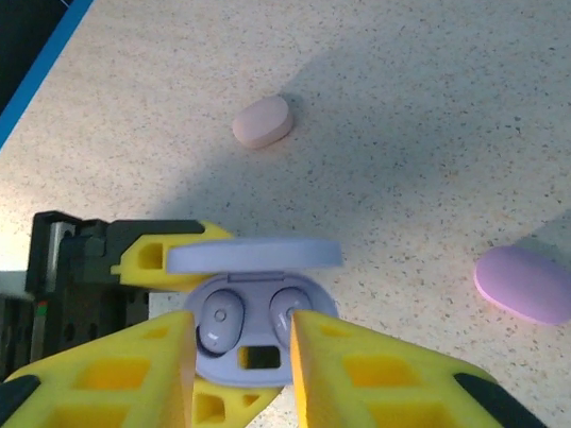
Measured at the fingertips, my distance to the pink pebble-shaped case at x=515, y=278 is 25 cm.
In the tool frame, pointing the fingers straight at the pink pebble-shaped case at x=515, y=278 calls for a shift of 18 cm to the right and 11 cm down.
